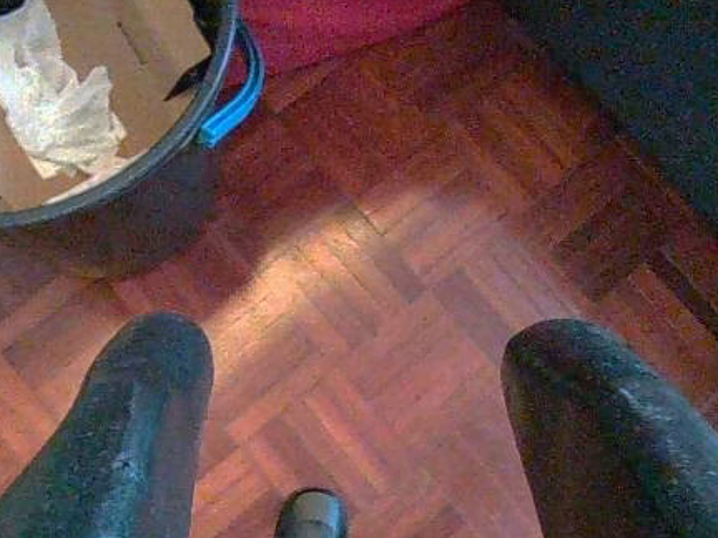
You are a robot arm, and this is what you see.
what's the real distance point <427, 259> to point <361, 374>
13.6 centimeters or so.
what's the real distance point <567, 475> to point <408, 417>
58.7 centimeters or so.
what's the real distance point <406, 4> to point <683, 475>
70.6 centimeters or so.
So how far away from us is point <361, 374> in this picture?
Close to 66.6 centimeters.
